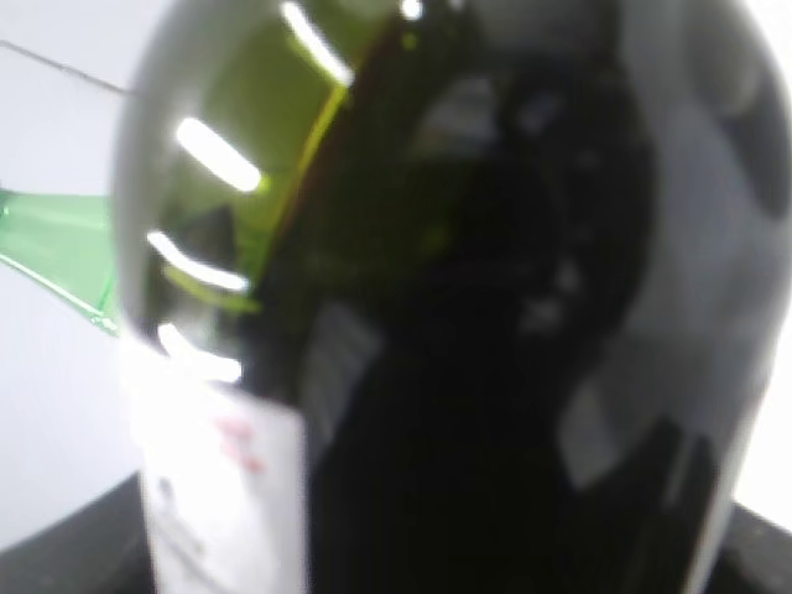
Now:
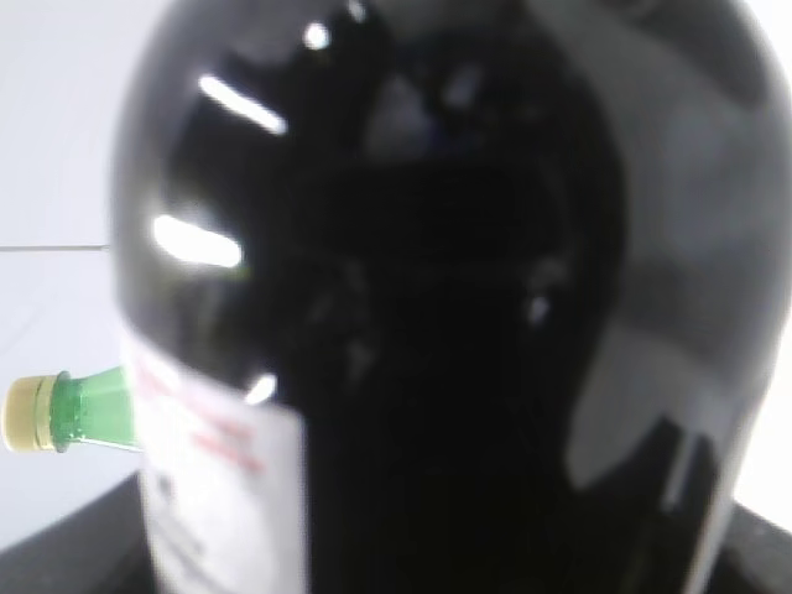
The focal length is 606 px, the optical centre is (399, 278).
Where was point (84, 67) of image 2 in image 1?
out of view
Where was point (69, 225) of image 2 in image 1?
[34, 29]
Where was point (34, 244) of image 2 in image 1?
out of view
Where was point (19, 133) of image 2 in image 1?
out of view
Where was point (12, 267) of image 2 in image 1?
out of view
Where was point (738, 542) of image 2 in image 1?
on the gripper
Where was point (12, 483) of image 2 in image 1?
out of view
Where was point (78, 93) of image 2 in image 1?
out of view
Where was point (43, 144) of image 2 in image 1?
out of view
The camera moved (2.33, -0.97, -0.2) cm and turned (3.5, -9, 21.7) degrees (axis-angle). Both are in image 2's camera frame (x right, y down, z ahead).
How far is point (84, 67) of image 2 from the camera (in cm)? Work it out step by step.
In image 1: out of view, so can't triangulate
Depth by eye: about 35.6 cm
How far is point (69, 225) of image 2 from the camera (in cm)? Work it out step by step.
In image 1: (34, 29)
Lens distortion: small
Corrected for the turn = (34, 29) rotated by (-3.5, 9, -21.7) degrees = (105, 209)
Shift in x = 105 - 69 = 36 px
Pixels from centre = 105 - 399 = -294 px
Depth = (focal length * move right - pixels from centre * move ahead) / shift = (606 * 2.33 - (-294) * (-0.2)) / 36 = (1411.98 - 58.8) / 36 = 1353.18 / 36 = 37.6 cm
